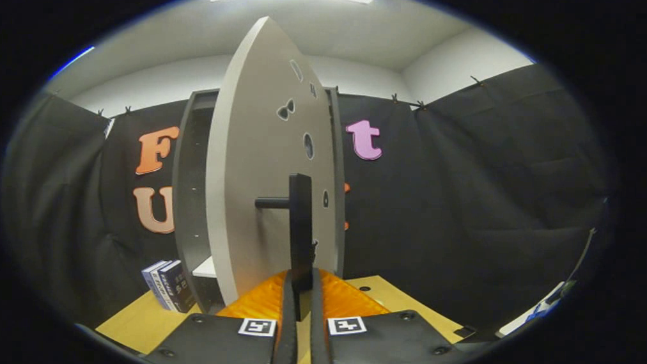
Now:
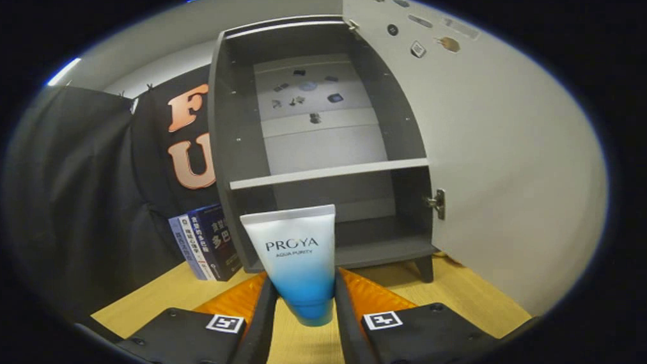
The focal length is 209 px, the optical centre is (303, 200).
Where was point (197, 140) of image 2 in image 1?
[161, 191]
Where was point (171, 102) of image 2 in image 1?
[142, 138]
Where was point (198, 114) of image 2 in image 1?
[164, 163]
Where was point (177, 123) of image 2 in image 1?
[144, 166]
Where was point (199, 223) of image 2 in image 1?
[166, 278]
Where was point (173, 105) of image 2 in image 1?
[143, 143]
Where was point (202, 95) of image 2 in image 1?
[171, 142]
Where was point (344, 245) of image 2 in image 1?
hidden
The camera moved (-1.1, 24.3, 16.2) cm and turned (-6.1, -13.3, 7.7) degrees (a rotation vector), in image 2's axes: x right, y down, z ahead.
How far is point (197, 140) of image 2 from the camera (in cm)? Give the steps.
In image 1: (161, 191)
Lens distortion: too large to triangulate
Depth by eye ≈ 85.7 cm
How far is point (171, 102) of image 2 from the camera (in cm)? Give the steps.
In image 1: (142, 138)
Lens distortion: too large to triangulate
Depth by eye ≈ 90.5 cm
